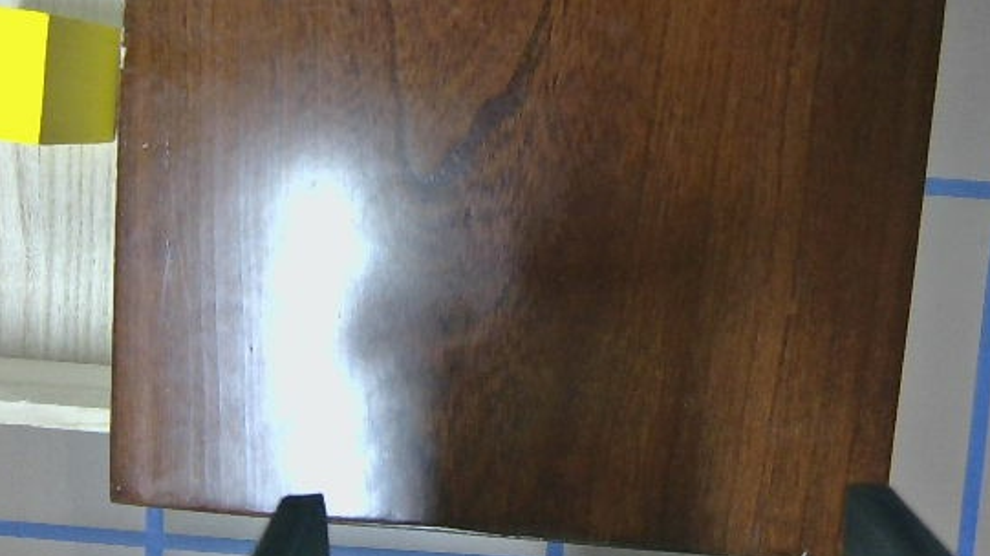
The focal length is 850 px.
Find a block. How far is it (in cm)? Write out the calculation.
Position in the image: (10, 74)
Opposite edges: (13, 142), (27, 9)
Size in the image = sqrt((27 - 13)**2 + (142 - 9)**2) = 134 px
Actual size ~ 5.1 cm
Distance = focal length * actual size / size in the image = 850 * 5.1 / 134 = 32.4 cm
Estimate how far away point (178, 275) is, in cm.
27.4
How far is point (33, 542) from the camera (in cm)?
51.2
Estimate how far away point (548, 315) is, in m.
0.270
